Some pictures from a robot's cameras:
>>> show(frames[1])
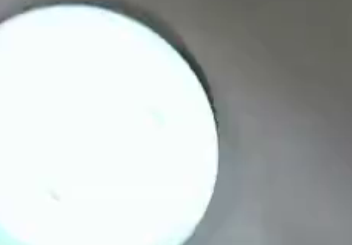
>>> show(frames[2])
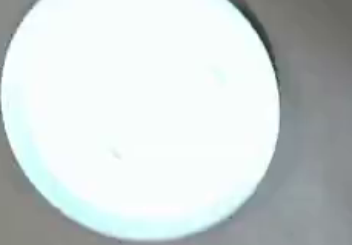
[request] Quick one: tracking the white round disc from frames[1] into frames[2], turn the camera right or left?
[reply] right
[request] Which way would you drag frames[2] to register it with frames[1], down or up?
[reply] down
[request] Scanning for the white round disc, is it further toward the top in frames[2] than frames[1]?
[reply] yes
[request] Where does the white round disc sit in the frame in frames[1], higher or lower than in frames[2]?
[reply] lower
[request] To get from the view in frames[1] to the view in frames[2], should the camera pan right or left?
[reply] left
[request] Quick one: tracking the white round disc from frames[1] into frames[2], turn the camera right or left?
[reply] right
